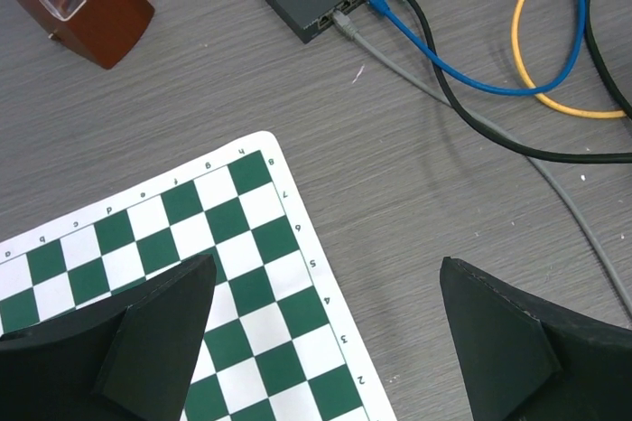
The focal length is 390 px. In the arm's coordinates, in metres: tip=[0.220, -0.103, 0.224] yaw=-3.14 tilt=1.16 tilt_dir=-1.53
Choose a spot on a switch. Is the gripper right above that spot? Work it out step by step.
Switch: pixel (308, 19)
Spot straight below the gripper: (349, 304)
Offset right in the picture ≈ -0.038 m
Offset up in the picture ≈ 0.287 m
Picture right, in the arm's axes = (cos(yaw), sin(yaw)) = (cos(-3.14), sin(-3.14)) = (-1.000, -0.002)
Picture up, in the arm's axes = (-sin(yaw), cos(yaw)) = (0.002, -1.000)
Move = offset right × picture right + offset up × picture up = -0.038 × (-1.000, -0.002) + 0.287 × (0.002, -1.000) = (0.039, -0.287) m
New position = tip + move = (0.220, -0.103) + (0.039, -0.287) = (0.259, -0.390) m
Distance to move = √(0.039² + (-0.287)²) = 0.290 m
Lined up (within 0.02 m)? 0.290 ≥ 0.02, so no
